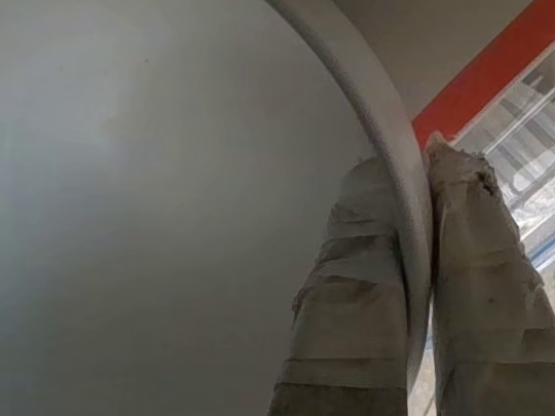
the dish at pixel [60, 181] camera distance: 164 mm
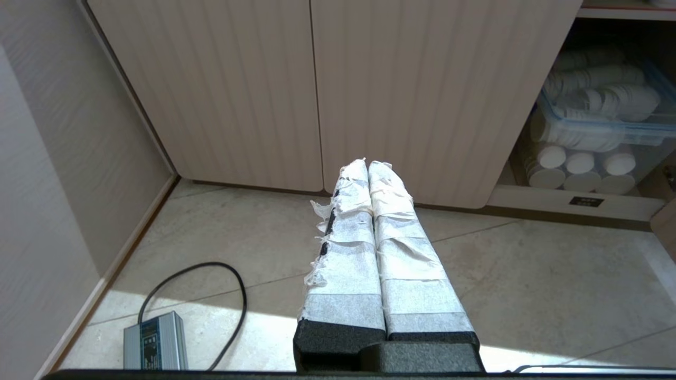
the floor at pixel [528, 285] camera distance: 819 mm
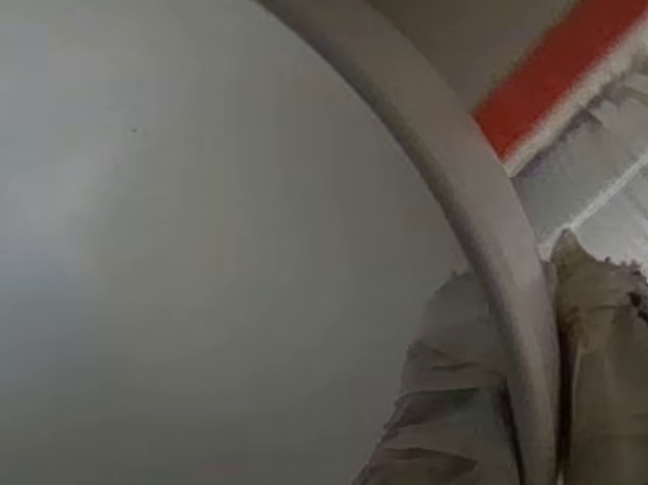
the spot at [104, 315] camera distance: 188 mm
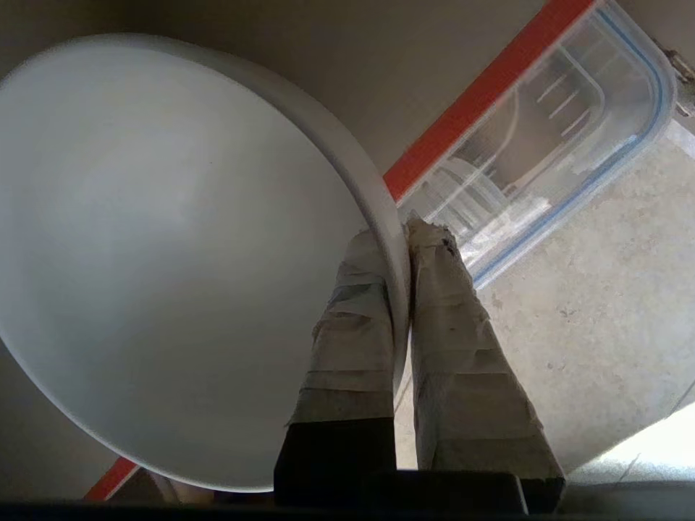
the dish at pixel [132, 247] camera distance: 173 mm
